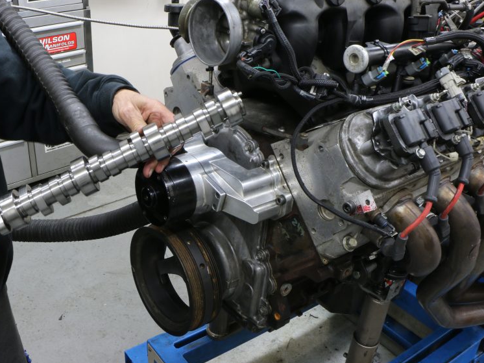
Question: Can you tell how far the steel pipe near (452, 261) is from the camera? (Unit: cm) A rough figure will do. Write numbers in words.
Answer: One hundred forty-seven centimetres.

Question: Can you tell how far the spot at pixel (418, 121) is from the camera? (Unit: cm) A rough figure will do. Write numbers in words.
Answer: One hundred thirty centimetres.

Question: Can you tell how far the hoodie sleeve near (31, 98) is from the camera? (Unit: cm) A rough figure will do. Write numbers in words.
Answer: One hundred fifty centimetres.

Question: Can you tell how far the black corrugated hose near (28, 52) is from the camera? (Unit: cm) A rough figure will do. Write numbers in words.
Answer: One hundred forty-six centimetres.

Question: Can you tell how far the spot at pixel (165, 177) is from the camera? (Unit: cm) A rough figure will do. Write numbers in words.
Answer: One hundred forty-two centimetres.

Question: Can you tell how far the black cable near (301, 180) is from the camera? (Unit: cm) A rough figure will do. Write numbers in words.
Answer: One hundred thirty-eight centimetres.

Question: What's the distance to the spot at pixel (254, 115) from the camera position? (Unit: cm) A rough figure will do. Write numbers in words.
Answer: One hundred fifty-nine centimetres.

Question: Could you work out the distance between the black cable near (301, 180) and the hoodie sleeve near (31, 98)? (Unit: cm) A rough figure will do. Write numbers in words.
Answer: Fifty-four centimetres.

